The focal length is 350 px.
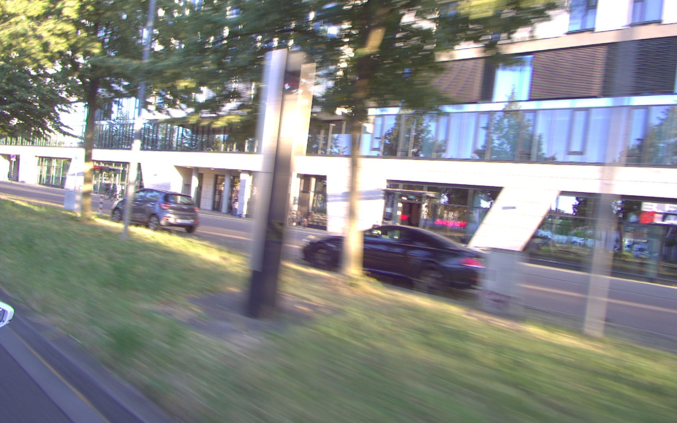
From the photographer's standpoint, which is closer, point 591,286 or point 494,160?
point 591,286

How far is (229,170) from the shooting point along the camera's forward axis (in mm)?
27834

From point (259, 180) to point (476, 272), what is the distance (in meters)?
4.99

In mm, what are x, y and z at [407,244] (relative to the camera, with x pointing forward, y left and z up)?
(9027, -1736, -585)

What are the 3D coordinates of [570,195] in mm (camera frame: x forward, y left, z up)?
(15712, -10412, 1126)

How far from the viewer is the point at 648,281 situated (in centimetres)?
1426

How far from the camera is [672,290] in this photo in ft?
42.2

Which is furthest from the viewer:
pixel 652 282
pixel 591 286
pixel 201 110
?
pixel 652 282

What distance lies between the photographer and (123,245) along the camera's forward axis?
7.28m

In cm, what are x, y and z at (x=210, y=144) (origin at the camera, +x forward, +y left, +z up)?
(3040, 1134, 643)

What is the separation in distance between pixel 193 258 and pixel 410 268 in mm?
4557

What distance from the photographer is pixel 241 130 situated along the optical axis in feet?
24.2

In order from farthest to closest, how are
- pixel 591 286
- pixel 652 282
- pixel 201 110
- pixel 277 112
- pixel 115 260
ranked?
pixel 652 282
pixel 201 110
pixel 115 260
pixel 591 286
pixel 277 112

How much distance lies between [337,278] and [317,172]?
16.5m

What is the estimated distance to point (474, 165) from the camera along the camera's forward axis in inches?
695

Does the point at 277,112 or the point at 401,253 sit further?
the point at 401,253

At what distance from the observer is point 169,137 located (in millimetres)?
30942

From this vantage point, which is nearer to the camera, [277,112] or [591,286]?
[277,112]

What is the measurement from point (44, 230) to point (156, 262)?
3998 mm

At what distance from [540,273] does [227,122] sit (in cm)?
1240

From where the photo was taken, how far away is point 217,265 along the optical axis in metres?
6.34

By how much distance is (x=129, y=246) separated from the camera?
7402mm

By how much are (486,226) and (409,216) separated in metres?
5.94
